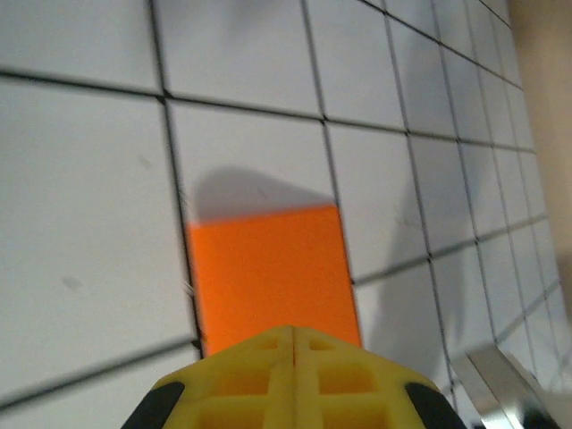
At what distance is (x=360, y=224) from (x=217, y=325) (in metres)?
0.114

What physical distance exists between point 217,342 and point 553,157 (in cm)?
64.3

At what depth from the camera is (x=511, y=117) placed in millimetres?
486

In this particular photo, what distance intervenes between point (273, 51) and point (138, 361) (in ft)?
0.536

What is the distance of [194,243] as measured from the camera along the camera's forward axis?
0.477 feet

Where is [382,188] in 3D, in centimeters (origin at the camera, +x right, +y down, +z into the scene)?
(6.7, -2.0, 24.4)

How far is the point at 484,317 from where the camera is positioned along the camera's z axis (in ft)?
1.080

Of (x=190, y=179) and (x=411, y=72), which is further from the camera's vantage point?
(x=411, y=72)

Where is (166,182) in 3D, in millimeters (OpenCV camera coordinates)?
(-47, -14, 141)

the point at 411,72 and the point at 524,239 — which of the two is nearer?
the point at 411,72

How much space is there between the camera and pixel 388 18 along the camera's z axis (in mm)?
285

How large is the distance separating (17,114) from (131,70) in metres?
0.044

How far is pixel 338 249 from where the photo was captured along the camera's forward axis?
0.203m

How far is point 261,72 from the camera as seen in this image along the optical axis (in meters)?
0.184

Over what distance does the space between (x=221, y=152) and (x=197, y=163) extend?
0.014m

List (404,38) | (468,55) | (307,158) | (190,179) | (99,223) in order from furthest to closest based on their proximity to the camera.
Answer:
(468,55), (404,38), (307,158), (190,179), (99,223)

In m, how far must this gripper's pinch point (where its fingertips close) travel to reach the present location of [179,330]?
0.061

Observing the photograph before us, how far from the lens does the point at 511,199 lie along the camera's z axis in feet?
1.424

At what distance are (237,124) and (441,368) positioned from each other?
0.232m

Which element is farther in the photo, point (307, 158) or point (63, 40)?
point (307, 158)

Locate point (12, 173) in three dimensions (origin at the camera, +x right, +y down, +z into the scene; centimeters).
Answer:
(-8.4, -1.3, 10.9)

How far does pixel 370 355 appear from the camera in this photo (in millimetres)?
74

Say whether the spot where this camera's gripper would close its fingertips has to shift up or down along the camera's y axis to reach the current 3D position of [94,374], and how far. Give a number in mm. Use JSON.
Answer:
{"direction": "down", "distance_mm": 18}

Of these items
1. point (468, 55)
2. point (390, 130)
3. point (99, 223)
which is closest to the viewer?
point (99, 223)

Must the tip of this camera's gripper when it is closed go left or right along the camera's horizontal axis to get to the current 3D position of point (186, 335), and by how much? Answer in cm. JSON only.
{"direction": "left", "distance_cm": 4.0}

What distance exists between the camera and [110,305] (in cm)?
12.2

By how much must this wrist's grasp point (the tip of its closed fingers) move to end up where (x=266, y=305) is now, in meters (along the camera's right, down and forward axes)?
(-0.010, 0.007, 0.071)
